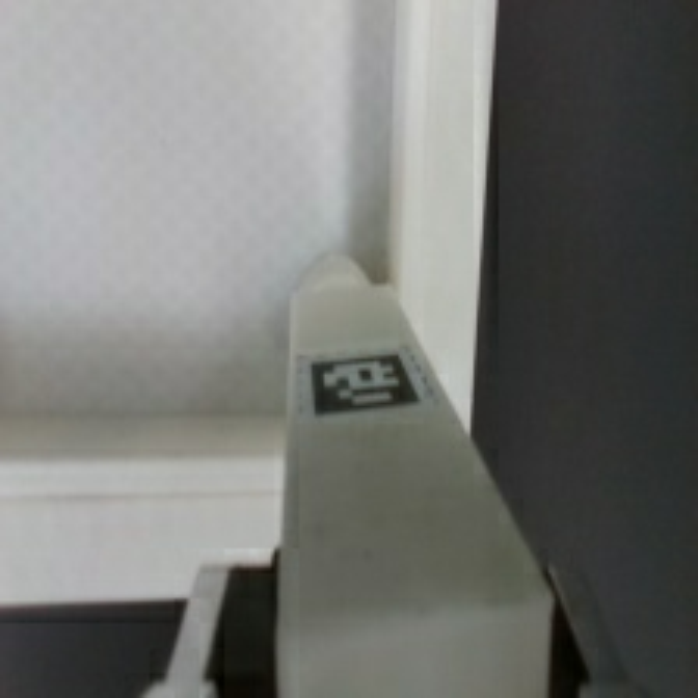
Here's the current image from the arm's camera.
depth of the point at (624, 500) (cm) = 21.8
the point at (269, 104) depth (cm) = 17.4
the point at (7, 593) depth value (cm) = 16.0
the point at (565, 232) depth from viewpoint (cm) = 19.8
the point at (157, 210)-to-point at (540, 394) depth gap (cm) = 3.2
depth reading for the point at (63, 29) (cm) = 16.3
